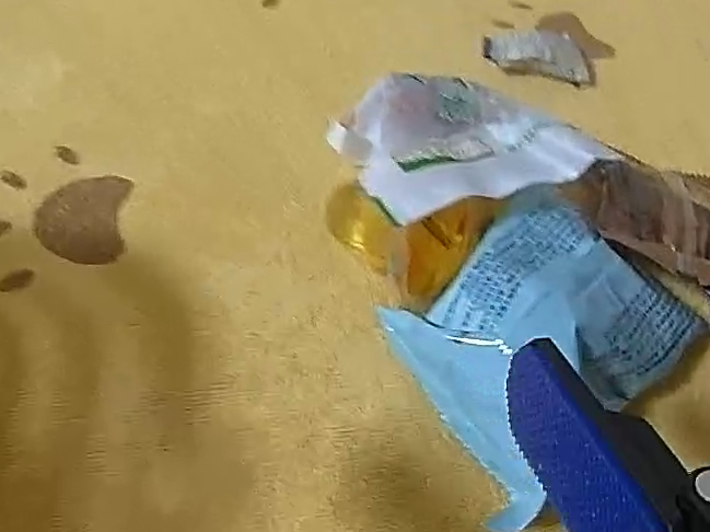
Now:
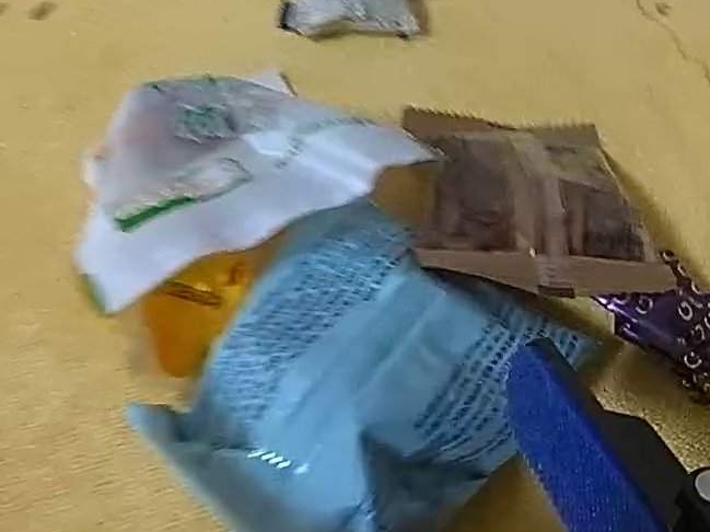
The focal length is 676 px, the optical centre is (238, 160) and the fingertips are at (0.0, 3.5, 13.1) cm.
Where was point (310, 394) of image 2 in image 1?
[539, 301]
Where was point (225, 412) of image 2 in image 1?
[473, 310]
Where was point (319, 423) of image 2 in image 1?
[546, 320]
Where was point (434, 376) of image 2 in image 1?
[615, 307]
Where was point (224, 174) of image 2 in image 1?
[476, 147]
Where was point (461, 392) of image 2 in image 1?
[629, 323]
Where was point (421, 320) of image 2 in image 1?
[605, 271]
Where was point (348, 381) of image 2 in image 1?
[565, 295]
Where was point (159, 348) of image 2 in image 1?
[408, 268]
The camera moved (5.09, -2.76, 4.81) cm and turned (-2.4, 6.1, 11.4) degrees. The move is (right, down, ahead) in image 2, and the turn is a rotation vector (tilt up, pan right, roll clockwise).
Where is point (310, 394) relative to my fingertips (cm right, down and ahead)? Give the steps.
Same point in image 1: (539, 301)
Lens distortion: significant, but it mostly cancels in the depth
With the camera's turn undone = (539, 301) rotated by (2.4, -6.1, -11.4) degrees = (473, 214)
Parallax in y = 214 - 394 = -180 px
Pixels from centre = 214 - 160 = 54 px
Depth = (focal length * move down - pixels from centre * move ahead) / parallax = (676 * (-2.76) - 54 * 4.81) / (-180) = (-1865.76 - 259.74) / (-180) = -2125.5 / (-180) = 11.8 cm
Right of the camera ≈ 1.3 cm
Down from the camera ≈ 4.3 cm
Offset = (right, down, depth) - fingertips = (1.3, 4.3, 11.8) - (0.0, 3.5, 13.1) = (1.3, 0.8, -1.3) cm
Is that point where the fingertips would close? yes
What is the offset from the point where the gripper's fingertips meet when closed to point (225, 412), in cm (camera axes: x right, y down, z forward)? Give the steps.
Same point in image 1: (473, 310)
Lens distortion: too large to triangulate
Depth ≈ 12.2 cm
Right of the camera ≈ -0.2 cm
Down from the camera ≈ 4.8 cm
Offset = (right, down, depth) - fingertips = (-0.2, 4.8, 12.2) - (0.0, 3.5, 13.1) = (-0.2, 1.3, -0.9) cm
Is that point where the fingertips would close? maybe
